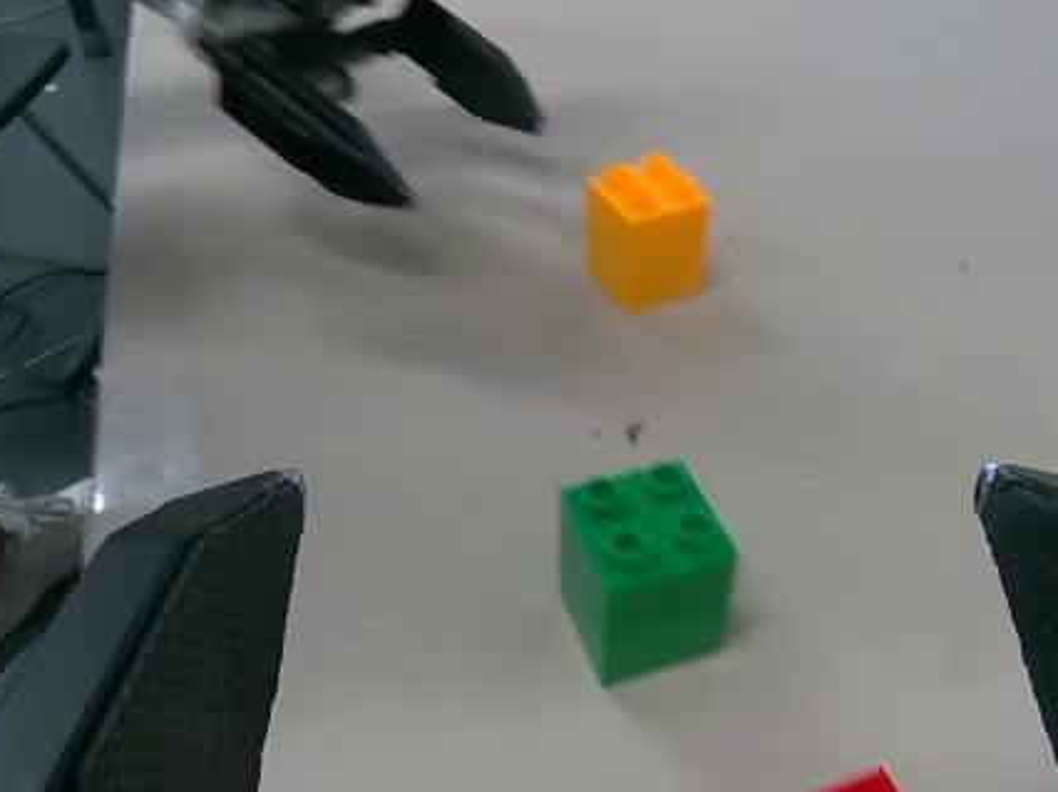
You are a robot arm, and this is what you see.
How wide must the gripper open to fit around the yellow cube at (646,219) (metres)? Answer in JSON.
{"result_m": 0.039}

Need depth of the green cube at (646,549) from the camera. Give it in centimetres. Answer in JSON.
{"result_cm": 20.4}

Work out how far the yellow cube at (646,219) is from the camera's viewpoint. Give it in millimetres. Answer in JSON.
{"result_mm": 306}

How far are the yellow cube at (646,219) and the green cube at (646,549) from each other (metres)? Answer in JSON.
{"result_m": 0.135}

